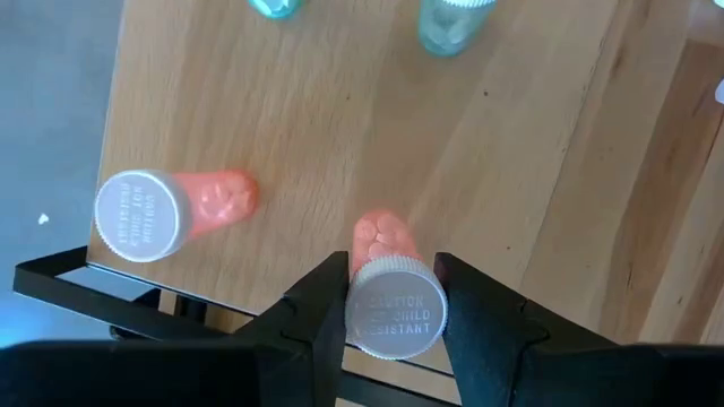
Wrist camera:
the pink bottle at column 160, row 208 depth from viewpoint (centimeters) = 10.2
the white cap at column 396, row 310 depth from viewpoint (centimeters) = 8.9
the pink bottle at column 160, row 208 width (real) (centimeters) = 2.3
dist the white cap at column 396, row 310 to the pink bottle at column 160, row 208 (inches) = 2.8
